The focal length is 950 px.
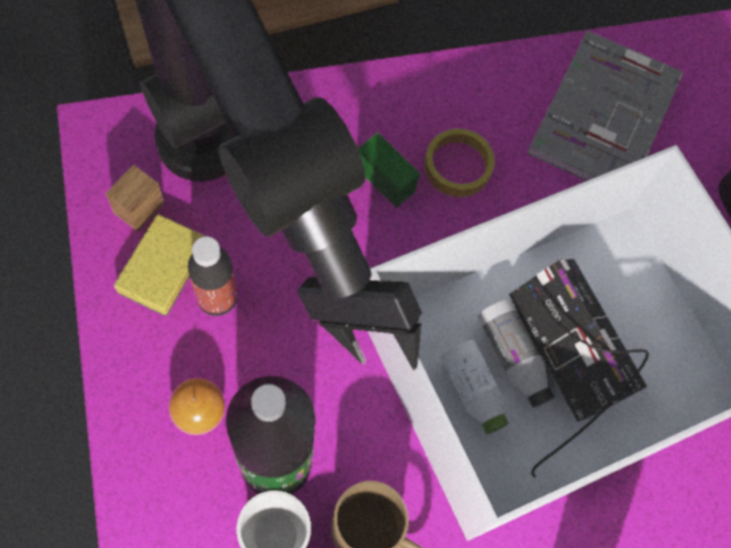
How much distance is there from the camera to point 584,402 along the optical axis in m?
1.15

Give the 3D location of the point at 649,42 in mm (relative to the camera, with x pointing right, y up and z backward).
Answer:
(414, 337, -1393)

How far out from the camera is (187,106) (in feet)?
3.71

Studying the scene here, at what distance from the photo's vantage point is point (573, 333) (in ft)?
3.78

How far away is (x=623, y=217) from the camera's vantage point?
1.28 metres

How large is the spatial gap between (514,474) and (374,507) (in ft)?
0.57

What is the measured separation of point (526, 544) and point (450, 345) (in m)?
0.25

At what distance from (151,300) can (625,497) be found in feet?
2.05

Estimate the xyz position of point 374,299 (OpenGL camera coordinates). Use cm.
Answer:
(0.8, -2.3, -87.6)

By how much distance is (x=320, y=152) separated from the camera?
2.635 ft

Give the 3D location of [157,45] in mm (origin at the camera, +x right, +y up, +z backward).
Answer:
(-229, 252, -1036)

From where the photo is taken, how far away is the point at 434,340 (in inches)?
47.45

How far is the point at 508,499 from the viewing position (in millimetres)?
1140

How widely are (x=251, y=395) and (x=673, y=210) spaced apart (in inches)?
23.83

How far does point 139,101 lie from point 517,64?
53.9cm

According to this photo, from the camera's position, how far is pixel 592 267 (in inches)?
49.43

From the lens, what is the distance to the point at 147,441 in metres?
1.14
